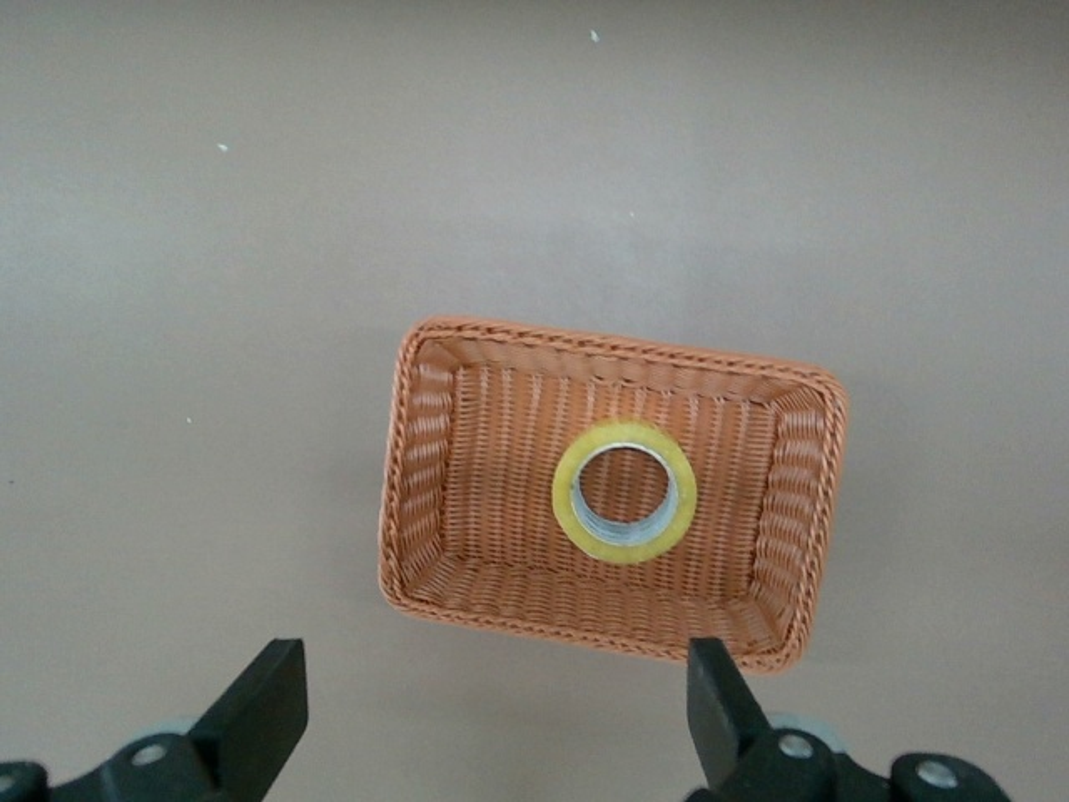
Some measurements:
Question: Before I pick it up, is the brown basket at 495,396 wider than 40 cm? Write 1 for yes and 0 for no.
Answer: 0

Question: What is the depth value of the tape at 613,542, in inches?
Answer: The range from the camera to the tape at 613,542 is 20.1 in.

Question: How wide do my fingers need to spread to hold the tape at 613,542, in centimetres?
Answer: The true width of the tape at 613,542 is 10.9 cm.

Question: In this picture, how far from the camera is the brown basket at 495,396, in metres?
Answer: From the viewpoint of this photo, the brown basket at 495,396 is 0.552 m away.

